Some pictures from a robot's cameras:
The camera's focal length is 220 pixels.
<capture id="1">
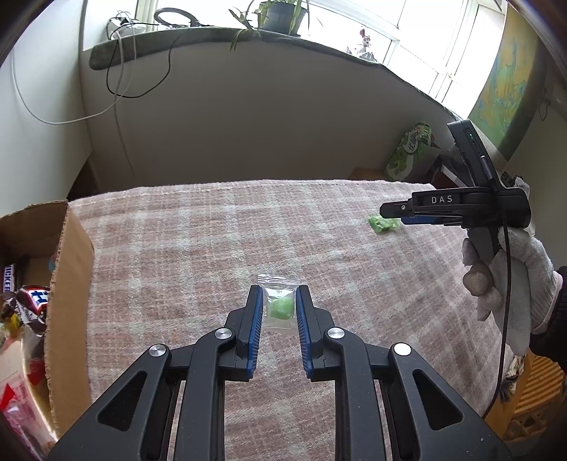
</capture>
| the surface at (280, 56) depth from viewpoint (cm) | 42 |
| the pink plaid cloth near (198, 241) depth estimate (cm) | 20 |
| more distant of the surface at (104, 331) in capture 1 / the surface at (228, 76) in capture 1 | surface at (228, 76) in capture 1 |
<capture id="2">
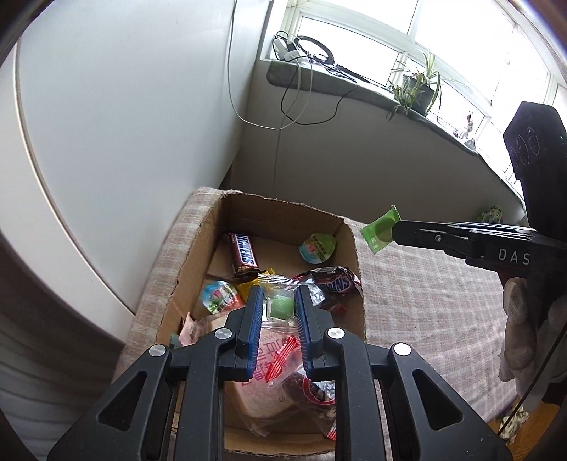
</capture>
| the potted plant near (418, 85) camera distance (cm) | 45 |
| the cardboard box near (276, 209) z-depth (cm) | 27 |
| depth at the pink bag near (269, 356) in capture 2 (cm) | 16 |
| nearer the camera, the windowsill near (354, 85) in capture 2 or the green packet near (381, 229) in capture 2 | green packet |
